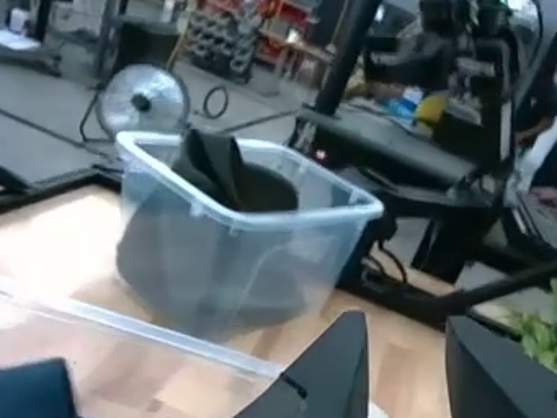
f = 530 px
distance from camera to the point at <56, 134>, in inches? Maybe 129.9 in.
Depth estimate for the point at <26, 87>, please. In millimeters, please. The point at <26, 87> sits about 3879 mm away.
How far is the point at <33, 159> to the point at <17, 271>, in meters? About 2.591 m, straight-line.
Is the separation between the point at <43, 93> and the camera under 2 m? No.
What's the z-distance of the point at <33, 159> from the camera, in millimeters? Looks like 2923 mm.
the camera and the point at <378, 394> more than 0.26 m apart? Yes.
